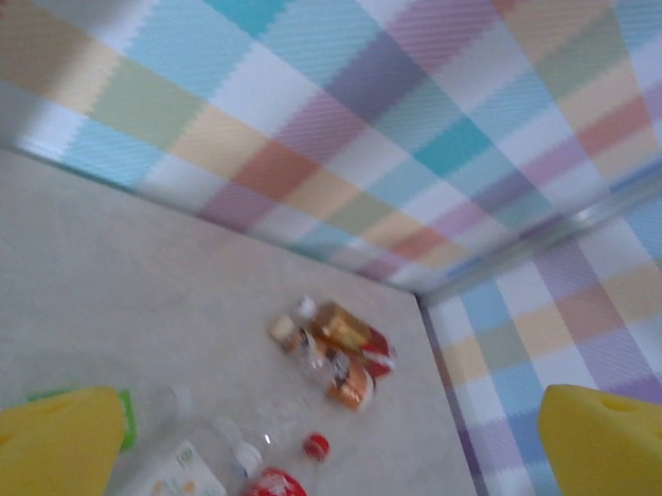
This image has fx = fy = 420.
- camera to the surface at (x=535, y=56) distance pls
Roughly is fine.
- approximately 472 mm
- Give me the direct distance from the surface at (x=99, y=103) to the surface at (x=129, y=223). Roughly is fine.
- approximately 141 mm
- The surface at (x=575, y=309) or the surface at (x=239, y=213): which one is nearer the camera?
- the surface at (x=239, y=213)
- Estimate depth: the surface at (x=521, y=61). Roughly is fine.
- approximately 475 mm
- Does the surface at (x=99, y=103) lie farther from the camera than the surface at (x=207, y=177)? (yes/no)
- no
